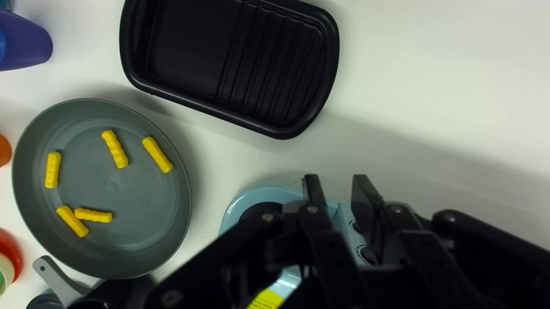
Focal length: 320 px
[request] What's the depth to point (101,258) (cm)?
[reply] 45.7 cm
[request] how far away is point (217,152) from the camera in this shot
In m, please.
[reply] 0.422 m
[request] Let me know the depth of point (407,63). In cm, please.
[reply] 37.2 cm
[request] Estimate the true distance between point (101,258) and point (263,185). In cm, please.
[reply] 26.3 cm
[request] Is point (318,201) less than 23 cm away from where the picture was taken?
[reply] Yes
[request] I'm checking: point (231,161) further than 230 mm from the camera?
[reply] Yes
